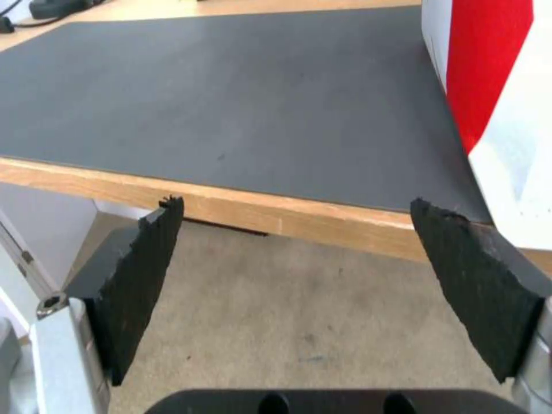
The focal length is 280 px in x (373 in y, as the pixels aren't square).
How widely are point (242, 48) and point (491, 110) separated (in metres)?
0.339

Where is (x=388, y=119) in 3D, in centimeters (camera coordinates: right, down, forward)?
(10.4, -5.9, 26.0)

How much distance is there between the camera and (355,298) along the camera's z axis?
3.374ft

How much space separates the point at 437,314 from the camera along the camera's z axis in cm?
95.7

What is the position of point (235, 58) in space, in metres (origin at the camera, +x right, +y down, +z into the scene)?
(-0.060, -0.158, 0.402)

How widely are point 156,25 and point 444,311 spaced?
106.7 cm

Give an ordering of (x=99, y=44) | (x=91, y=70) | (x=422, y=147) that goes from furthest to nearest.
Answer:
(x=99, y=44) → (x=91, y=70) → (x=422, y=147)

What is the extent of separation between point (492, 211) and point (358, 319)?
2.837 ft

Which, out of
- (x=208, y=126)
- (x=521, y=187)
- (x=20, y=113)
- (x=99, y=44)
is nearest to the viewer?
(x=521, y=187)

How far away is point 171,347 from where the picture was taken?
0.988 metres

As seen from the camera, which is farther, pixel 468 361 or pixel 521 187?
pixel 468 361

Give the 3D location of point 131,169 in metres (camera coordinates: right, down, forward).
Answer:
(-0.140, -0.025, 0.267)

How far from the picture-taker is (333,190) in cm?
21.3

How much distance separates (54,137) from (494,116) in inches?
16.67

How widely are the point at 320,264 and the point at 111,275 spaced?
1094 mm

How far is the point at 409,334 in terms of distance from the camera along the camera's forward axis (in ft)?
3.046

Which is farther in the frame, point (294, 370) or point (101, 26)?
point (294, 370)

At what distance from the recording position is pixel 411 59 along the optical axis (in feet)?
1.076

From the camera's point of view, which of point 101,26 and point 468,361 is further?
point 468,361

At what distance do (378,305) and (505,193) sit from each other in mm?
901

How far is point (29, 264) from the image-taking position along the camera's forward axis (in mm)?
1025

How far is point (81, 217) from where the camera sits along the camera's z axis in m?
1.302

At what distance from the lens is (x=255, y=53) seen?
406 millimetres
